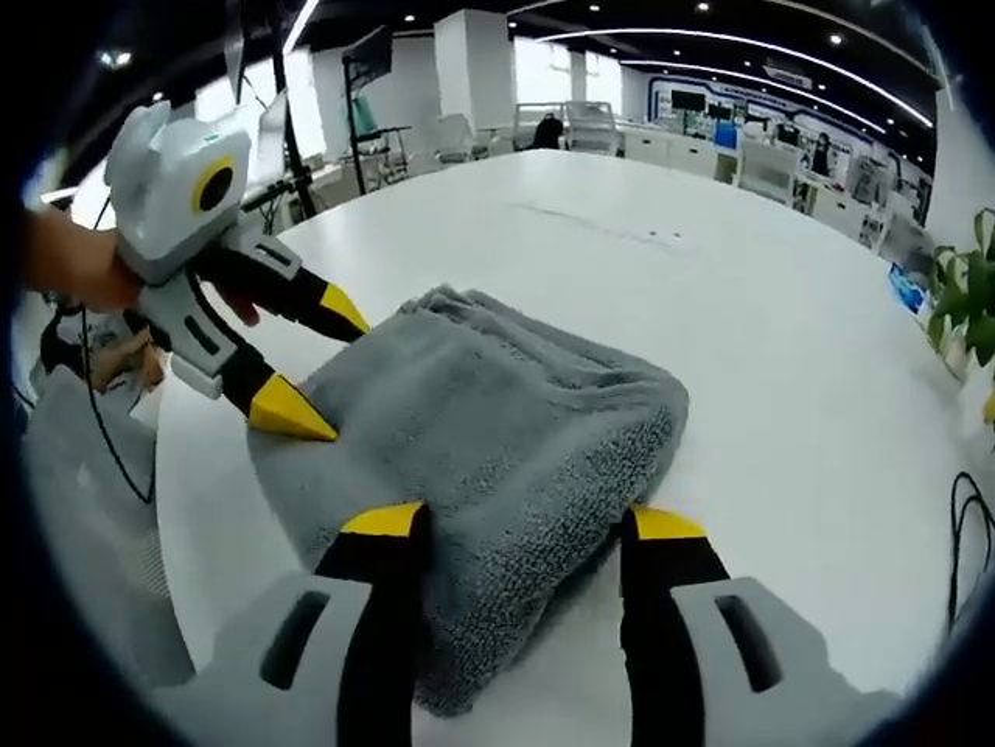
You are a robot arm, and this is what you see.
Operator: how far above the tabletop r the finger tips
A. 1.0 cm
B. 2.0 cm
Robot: B
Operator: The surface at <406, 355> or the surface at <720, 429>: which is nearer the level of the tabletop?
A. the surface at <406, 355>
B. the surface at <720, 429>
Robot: B
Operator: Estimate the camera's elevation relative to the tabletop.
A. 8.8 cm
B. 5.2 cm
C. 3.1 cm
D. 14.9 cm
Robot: D
